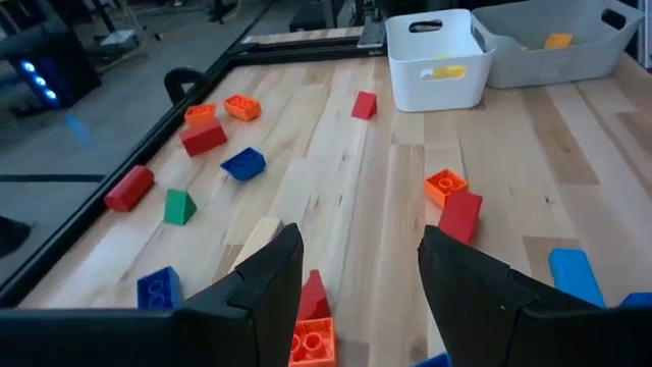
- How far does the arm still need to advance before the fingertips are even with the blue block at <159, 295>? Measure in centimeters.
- 14.4 centimetres.
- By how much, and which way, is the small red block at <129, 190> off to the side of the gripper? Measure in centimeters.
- 26.3 centimetres to the left.
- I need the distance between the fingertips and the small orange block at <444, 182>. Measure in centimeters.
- 26.2 centimetres.
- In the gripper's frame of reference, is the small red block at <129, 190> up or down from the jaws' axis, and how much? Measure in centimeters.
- 9.0 centimetres down.
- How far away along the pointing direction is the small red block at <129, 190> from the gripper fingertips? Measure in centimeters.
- 29.1 centimetres.
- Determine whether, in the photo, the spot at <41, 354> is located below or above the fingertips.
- Below.
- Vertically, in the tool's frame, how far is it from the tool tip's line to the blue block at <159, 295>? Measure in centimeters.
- 13.5 centimetres down.
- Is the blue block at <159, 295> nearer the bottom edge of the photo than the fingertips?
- Yes.
